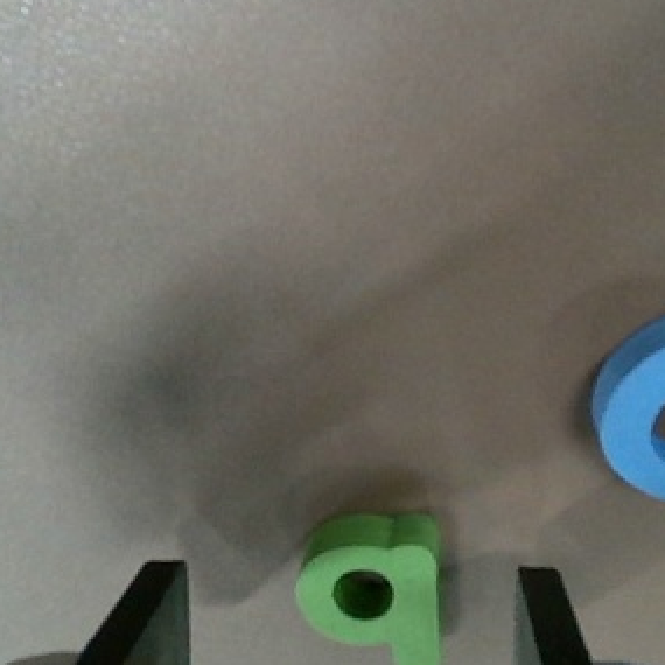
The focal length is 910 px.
Input: What's the small green letter @ x=369, y=575's width?
Output: 2.4 cm wide.
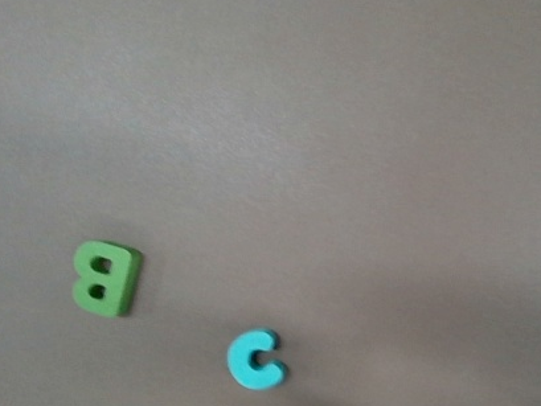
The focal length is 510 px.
Input: What's the green letter @ x=107, y=267's width?
Output: 2.4 cm wide.
